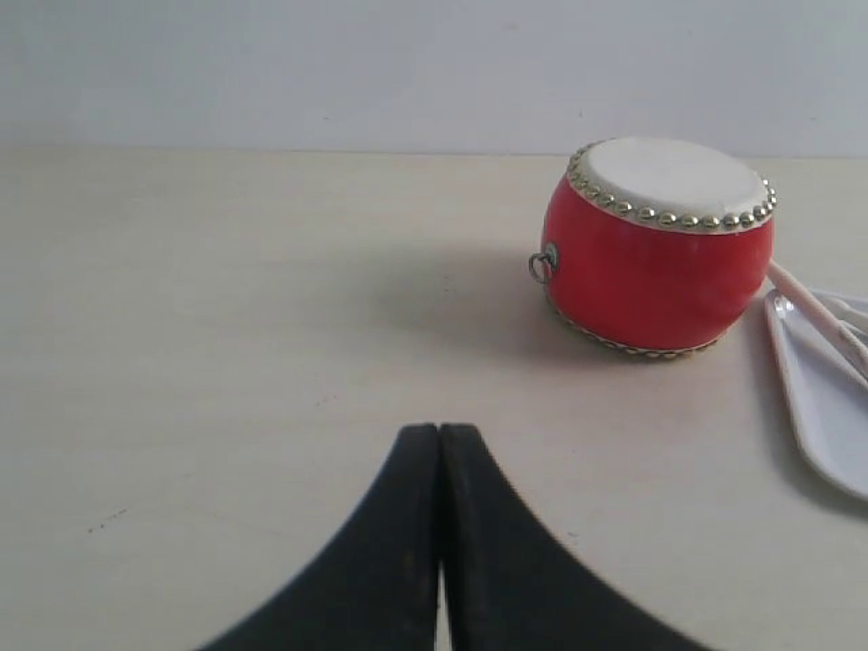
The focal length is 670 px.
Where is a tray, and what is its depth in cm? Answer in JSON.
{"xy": [827, 407], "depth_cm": 39.5}
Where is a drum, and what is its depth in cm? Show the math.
Location: (657, 251)
Edges: (548, 209), (762, 282)
Span in pixels = √((762 - 548)² + (282 - 209)²) = 226 px
Real span ≈ 13.5 cm
Depth = focal length × real span / span in pixels = 670 × 13.5 / 226 = 40.0 cm
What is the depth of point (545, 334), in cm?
44.1
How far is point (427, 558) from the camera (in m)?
0.080
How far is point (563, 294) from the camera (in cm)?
43.2
